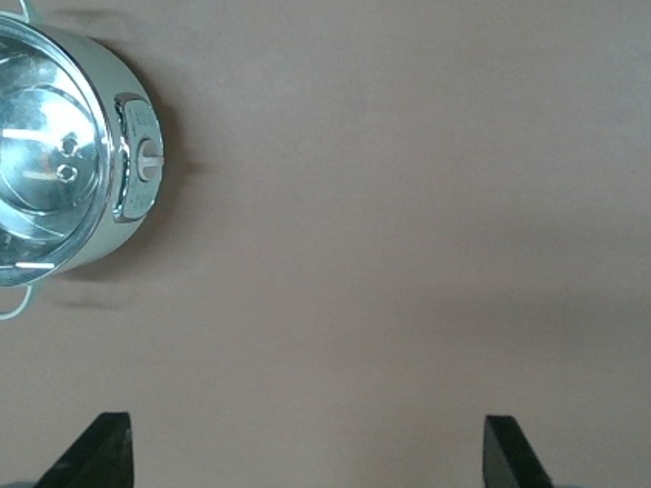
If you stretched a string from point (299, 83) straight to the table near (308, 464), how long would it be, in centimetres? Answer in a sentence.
As the crow flies, point (299, 83) to the table near (308, 464) is 43.0 cm.
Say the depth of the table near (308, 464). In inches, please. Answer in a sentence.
The z-distance from the camera to the table near (308, 464) is 27.5 in.
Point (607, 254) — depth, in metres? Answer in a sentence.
Looking through the camera, point (607, 254) is about 0.626 m away.
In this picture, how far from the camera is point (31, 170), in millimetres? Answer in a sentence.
Point (31, 170) has a depth from the camera of 606 mm.
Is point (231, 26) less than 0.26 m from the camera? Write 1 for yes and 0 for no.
0
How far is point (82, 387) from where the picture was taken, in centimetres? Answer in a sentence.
Measured from the camera, point (82, 387) is 70.9 cm away.
